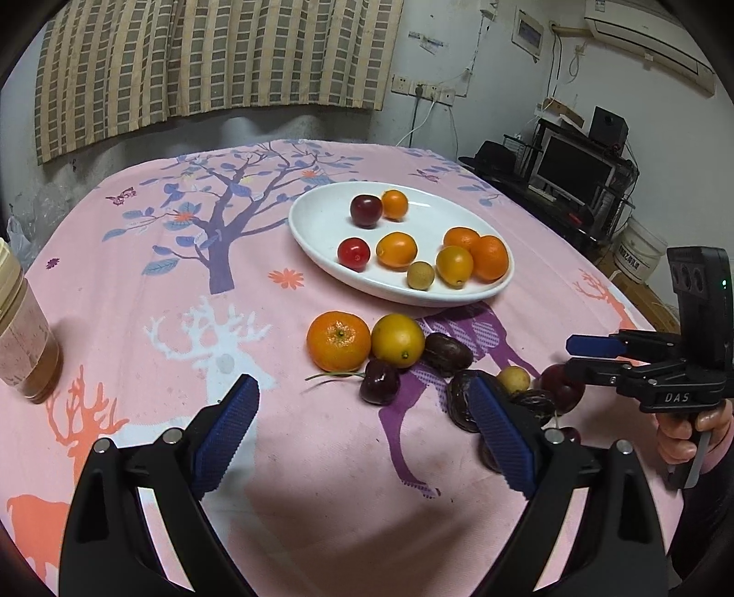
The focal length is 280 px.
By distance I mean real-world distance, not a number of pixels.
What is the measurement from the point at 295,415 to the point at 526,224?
19.17 inches

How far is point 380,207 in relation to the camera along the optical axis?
1.049 feet

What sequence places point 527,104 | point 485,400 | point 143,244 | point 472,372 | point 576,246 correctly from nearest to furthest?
point 485,400, point 472,372, point 143,244, point 576,246, point 527,104

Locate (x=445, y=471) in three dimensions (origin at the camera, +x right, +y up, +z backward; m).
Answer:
(0.050, -0.102, -0.144)

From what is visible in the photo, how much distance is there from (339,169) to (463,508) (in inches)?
21.13

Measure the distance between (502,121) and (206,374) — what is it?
1.678 metres

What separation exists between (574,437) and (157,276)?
376 millimetres

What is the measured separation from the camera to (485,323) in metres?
0.244

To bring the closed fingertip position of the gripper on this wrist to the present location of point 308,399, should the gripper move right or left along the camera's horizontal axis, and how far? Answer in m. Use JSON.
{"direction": "left", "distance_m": 0.034}

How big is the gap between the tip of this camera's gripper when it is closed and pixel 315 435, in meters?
0.057

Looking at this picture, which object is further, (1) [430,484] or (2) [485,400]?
(1) [430,484]

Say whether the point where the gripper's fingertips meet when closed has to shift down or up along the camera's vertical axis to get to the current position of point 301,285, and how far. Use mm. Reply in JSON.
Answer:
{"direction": "up", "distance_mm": 50}

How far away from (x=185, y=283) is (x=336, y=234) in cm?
17.0

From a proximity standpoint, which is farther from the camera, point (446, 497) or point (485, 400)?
point (446, 497)

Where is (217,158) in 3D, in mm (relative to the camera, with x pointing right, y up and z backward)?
(-306, 302, -481)

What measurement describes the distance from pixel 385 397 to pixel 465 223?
0.955 feet

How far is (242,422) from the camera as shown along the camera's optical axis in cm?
9.4

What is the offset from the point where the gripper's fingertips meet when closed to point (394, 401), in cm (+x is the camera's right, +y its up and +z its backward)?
(2.1, -3.1, -4.9)

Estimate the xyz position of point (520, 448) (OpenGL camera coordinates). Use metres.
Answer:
(0.047, -0.043, -0.066)

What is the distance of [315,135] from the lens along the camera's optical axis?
3.220 feet

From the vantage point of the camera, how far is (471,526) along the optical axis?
115 millimetres

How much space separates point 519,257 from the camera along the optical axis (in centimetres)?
35.1

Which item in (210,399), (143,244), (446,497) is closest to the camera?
(446,497)

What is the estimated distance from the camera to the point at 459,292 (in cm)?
26.4

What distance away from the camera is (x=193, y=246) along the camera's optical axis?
0.265 m

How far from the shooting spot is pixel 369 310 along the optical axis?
9.22 inches

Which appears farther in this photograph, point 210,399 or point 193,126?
point 193,126
